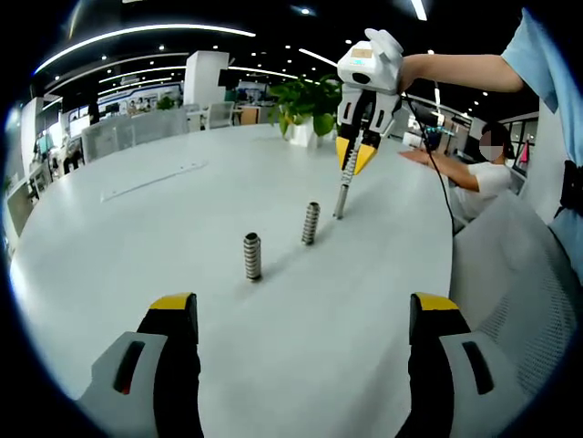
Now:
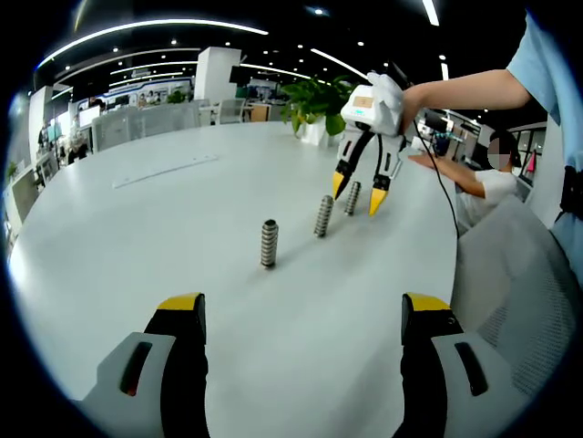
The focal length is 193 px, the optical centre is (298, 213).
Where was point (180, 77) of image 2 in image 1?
[169, 82]
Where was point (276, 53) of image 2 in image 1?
[264, 54]
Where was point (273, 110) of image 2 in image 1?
[263, 112]
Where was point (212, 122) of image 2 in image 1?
[202, 127]
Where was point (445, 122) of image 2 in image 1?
[436, 117]
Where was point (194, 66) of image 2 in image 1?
[182, 70]
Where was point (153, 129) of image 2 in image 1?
[143, 136]
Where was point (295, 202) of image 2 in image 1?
[283, 208]
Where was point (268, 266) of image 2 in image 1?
[254, 279]
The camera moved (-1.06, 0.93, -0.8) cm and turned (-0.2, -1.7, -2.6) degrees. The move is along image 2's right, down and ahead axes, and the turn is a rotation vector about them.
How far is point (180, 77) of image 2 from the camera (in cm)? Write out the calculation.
Match in image 1: (169, 82)
Lens distortion: too large to triangulate
Estimated depth ≈ 424.1 cm
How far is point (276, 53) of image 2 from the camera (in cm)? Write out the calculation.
Match in image 1: (264, 54)
Lens distortion: too large to triangulate
Estimated depth ≈ 456.5 cm
